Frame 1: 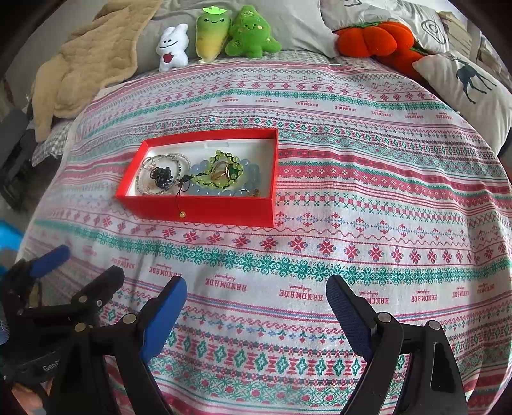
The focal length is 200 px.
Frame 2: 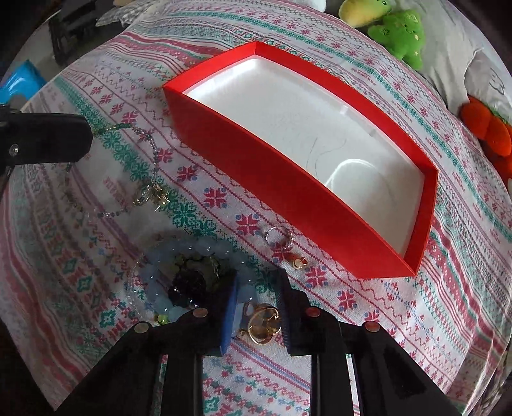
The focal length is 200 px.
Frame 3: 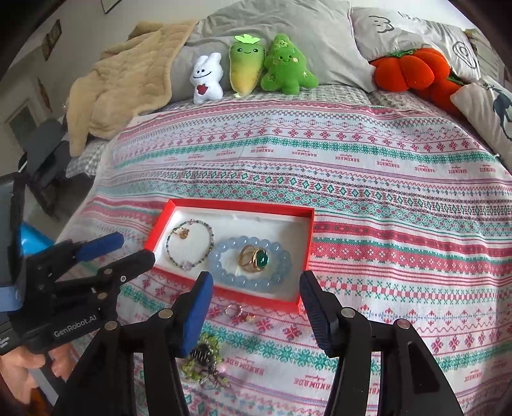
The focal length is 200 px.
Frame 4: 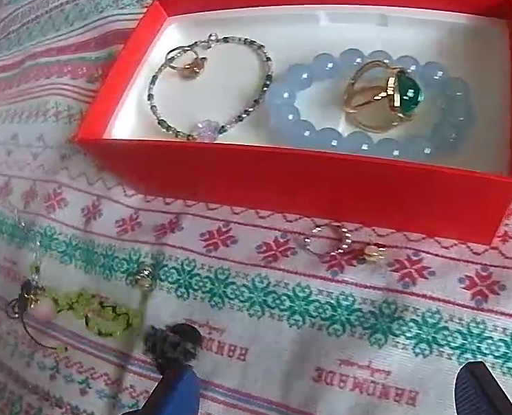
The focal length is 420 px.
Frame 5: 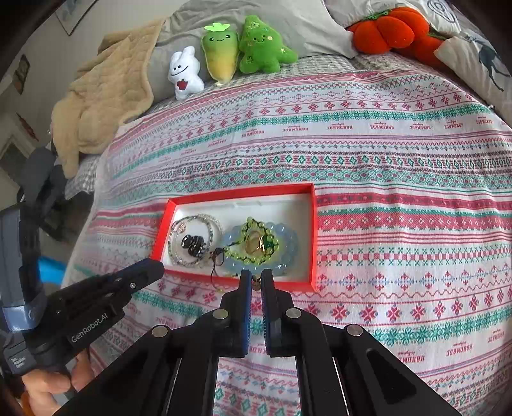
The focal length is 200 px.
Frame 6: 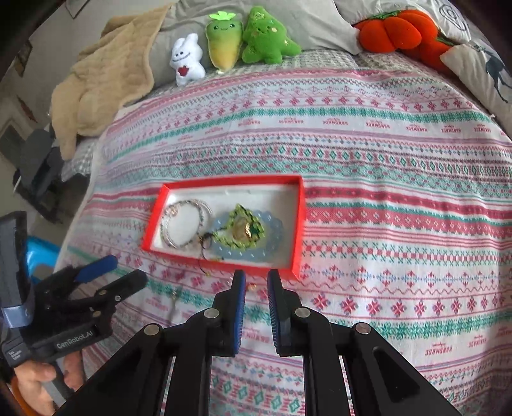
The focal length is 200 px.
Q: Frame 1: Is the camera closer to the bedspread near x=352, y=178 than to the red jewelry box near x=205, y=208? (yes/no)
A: No
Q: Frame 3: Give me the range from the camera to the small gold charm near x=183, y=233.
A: Roughly 22.5 centimeters
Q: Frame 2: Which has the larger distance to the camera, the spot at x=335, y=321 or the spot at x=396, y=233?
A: The spot at x=396, y=233
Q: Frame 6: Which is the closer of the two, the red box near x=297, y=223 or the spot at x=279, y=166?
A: The red box near x=297, y=223
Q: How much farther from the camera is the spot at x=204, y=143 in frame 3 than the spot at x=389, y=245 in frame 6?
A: 20.9 centimeters
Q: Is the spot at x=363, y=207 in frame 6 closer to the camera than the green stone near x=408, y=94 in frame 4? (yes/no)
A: No
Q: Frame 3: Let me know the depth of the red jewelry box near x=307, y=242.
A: Roughly 16.6 centimeters
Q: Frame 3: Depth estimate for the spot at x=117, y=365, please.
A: Roughly 4.3 centimeters
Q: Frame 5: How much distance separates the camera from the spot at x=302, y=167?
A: Roughly 24.9 centimeters
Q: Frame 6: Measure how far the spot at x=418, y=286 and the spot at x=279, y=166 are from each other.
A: Roughly 22.5 centimeters
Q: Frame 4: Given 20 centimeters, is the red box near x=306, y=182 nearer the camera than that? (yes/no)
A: Yes
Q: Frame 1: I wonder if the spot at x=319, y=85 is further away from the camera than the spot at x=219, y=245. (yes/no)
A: Yes
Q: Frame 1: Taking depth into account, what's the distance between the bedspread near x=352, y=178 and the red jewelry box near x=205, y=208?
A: Roughly 17.2 centimeters
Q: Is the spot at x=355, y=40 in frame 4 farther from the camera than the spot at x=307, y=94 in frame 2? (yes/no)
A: Yes
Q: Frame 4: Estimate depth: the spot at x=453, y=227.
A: Roughly 14.8 centimeters
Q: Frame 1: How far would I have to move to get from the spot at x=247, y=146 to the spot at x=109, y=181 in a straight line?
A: Roughly 23.3 centimeters
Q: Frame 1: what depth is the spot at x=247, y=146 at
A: Roughly 20.9 centimeters
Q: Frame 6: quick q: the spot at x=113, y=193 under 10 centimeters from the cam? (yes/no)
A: No
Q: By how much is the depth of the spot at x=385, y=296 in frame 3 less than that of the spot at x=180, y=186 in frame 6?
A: 7.4 centimeters
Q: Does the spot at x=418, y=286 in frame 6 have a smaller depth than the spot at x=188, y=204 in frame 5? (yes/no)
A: Yes
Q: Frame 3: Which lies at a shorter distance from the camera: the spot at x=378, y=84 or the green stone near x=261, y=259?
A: The green stone near x=261, y=259
